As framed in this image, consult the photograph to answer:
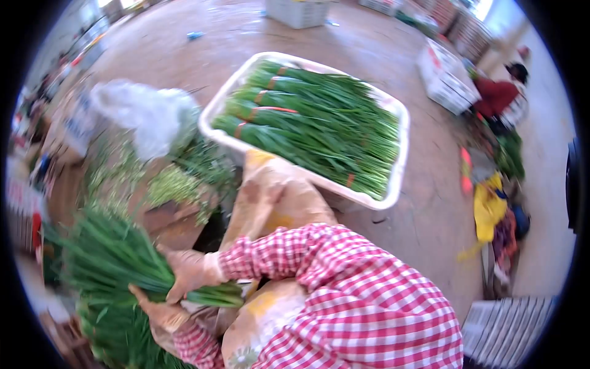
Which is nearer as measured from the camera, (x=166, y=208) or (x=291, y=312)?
(x=291, y=312)

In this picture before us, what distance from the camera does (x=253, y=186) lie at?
0.474 m

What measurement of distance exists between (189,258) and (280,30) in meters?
1.753

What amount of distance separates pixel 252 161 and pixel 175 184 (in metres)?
0.423

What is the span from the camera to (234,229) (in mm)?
499

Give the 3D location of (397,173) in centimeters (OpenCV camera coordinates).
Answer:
(33.3, -3.8, 53.5)

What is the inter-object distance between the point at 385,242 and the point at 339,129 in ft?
1.885

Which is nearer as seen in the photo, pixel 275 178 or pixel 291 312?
pixel 291 312

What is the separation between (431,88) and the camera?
1.132 metres

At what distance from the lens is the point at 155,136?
0.650 metres

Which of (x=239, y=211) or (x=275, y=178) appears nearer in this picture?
(x=275, y=178)

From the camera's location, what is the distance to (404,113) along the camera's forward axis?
609 mm

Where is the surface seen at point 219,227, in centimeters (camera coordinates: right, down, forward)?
(-33.1, 18.8, 78.8)

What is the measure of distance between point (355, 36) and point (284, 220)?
6.213 feet

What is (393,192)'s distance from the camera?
1.697ft

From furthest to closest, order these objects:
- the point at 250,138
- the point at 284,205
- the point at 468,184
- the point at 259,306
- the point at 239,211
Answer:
the point at 468,184 → the point at 250,138 → the point at 239,211 → the point at 284,205 → the point at 259,306

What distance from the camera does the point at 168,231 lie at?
0.622 m

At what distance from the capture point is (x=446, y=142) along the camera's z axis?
103.1 centimetres

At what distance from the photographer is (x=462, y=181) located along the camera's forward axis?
2.924 feet

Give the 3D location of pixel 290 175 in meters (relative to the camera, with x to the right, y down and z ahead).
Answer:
(-0.006, -0.023, 0.438)

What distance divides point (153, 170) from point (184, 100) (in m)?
0.390

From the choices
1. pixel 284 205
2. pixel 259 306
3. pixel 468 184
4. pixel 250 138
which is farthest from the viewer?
pixel 468 184

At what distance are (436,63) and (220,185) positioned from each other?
5.859 ft
